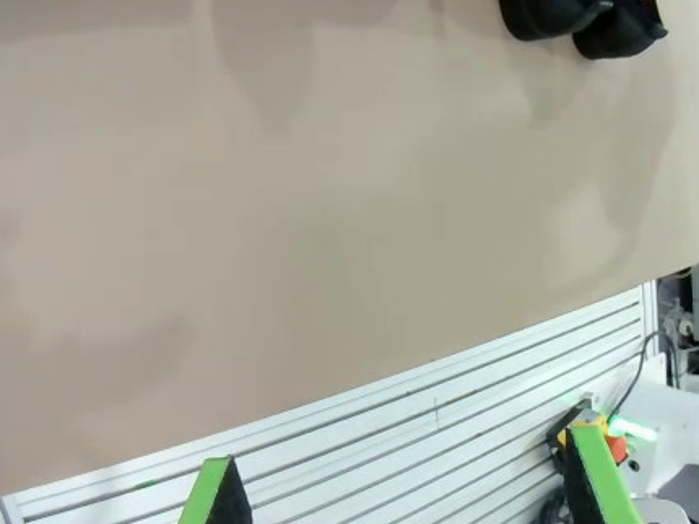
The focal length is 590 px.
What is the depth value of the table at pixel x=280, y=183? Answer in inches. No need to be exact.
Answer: Approx. 17 inches.
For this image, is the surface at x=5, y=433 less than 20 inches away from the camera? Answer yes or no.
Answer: Yes.
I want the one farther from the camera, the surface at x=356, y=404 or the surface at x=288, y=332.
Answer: The surface at x=356, y=404.
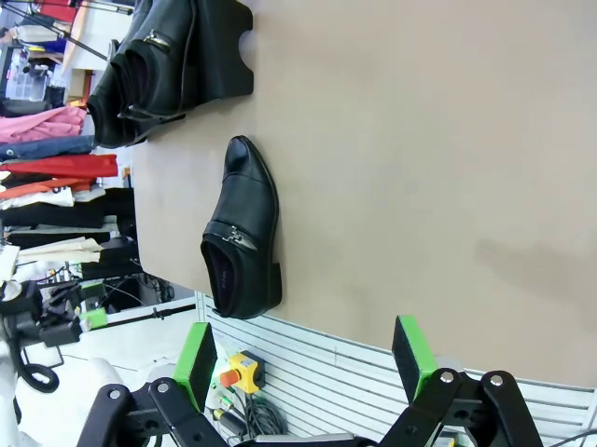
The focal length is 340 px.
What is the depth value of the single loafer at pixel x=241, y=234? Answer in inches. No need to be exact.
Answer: Approx. 18 inches.
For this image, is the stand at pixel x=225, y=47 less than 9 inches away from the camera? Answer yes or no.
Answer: No.
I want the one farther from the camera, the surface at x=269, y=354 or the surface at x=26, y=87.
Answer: The surface at x=26, y=87.
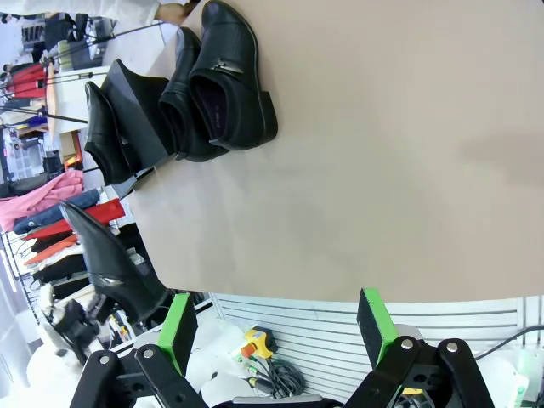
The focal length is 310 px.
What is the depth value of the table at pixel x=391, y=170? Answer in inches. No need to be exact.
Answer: Approx. 14 inches.
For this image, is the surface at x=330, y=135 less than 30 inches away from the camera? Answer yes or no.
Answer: Yes.
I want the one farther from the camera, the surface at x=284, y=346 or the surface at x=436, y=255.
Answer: The surface at x=284, y=346.
